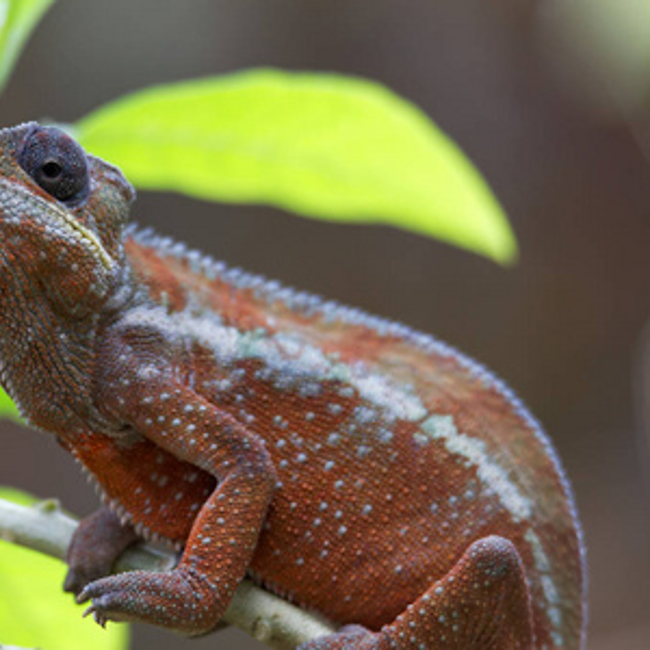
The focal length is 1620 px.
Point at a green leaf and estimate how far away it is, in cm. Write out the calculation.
Pixel: (302, 152)
Edges: (85, 118), (492, 196)
Apparent span = √((492 − 85)² + (196 − 118)²) = 414 px
Real span ≈ 6.5 cm
Distance = focal length × real span / apparent span = 1620 × 6.5 / 414 = 25.4 cm
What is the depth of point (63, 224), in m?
0.202
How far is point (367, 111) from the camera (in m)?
0.250
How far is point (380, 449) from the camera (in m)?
0.212
